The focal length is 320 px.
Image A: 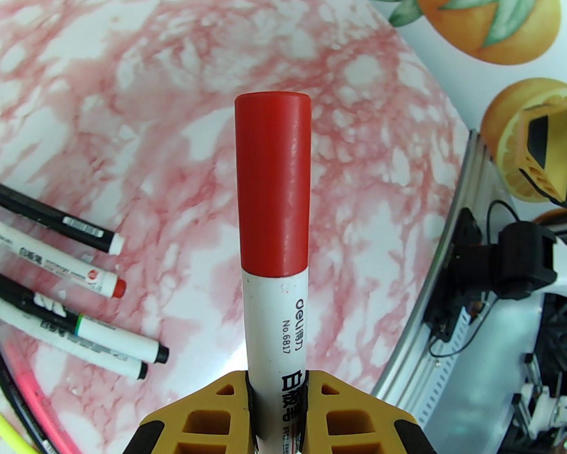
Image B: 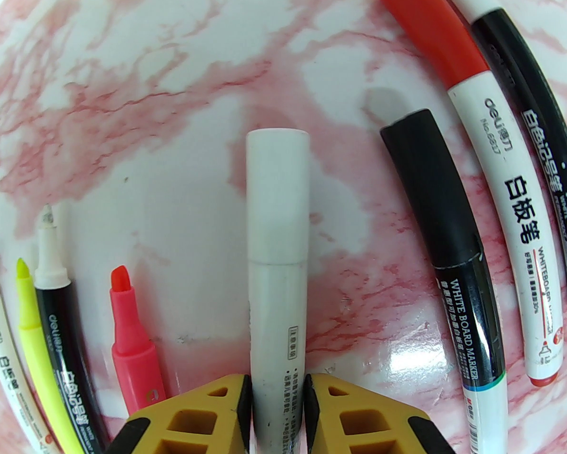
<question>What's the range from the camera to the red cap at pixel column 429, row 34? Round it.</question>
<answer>about 7 cm</answer>
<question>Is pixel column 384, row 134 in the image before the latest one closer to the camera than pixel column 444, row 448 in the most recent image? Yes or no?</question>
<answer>no</answer>
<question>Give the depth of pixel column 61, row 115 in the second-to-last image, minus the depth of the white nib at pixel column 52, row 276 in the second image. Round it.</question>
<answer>10 cm</answer>
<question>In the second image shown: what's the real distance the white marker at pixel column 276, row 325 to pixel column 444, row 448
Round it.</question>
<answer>about 5 cm</answer>
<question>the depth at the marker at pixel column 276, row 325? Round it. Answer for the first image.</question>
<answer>about 7 cm</answer>
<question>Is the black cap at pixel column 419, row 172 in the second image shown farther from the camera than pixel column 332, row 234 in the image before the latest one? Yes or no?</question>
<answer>no</answer>
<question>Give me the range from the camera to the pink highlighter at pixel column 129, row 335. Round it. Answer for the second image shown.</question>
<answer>about 8 cm</answer>
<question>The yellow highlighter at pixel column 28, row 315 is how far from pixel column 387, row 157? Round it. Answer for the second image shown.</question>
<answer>about 13 cm</answer>
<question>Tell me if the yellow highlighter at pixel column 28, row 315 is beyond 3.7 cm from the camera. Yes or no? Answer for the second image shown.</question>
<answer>yes</answer>
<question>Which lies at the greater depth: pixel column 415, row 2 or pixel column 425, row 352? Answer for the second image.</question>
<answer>pixel column 425, row 352</answer>
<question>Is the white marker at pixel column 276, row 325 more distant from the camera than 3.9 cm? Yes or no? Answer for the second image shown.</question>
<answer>yes</answer>
